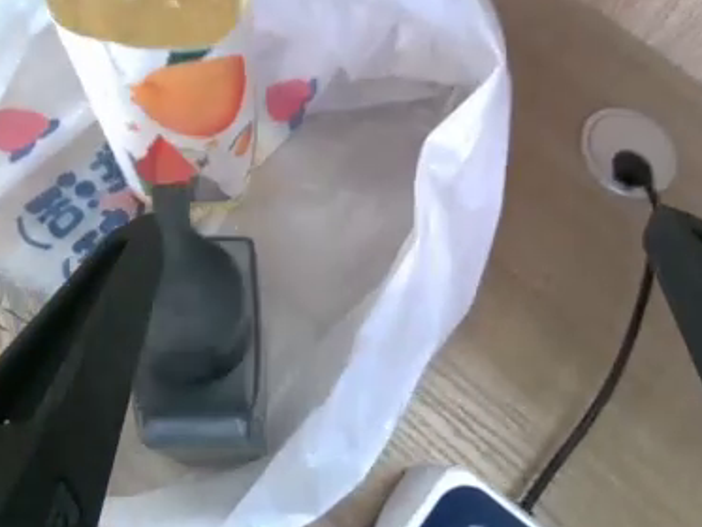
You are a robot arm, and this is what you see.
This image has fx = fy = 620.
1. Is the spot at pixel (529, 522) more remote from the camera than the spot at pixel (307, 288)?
no
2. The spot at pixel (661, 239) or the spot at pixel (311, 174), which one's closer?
the spot at pixel (661, 239)
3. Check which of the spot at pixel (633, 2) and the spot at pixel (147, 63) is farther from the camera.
the spot at pixel (633, 2)
